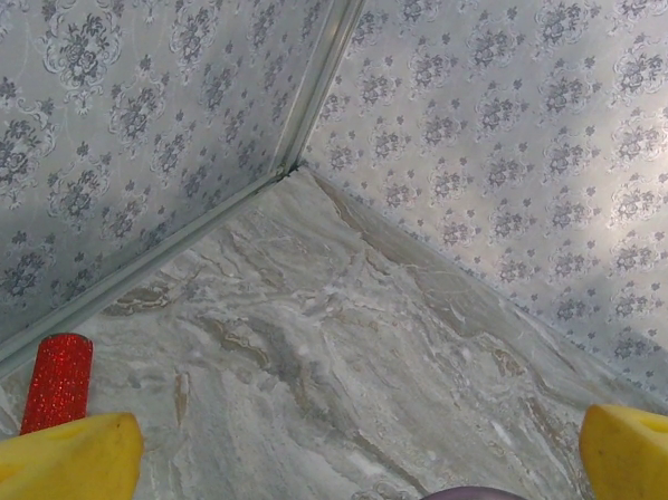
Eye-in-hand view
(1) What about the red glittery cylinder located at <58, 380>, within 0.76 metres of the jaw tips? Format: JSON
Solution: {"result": true}
